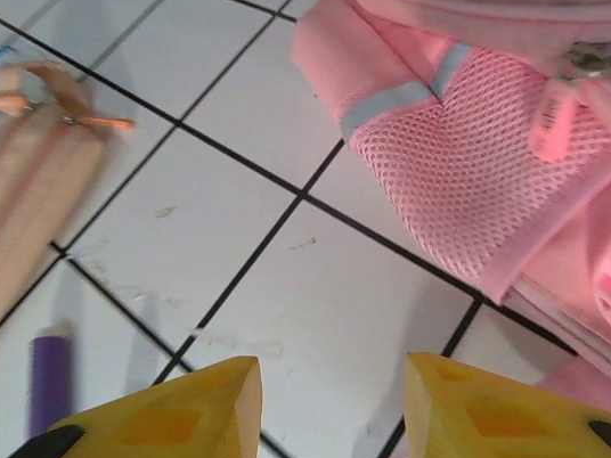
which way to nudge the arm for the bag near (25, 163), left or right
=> Looks like left.
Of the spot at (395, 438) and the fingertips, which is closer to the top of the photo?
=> The fingertips are closer to the top edge than the spot at (395, 438).
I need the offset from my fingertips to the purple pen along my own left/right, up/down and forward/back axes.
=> You'd move 12.8 cm left, 9.7 cm down and 7.9 cm forward.
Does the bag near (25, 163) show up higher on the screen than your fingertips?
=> Yes.
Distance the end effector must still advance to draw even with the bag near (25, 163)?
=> About 16.3 cm, forward only.
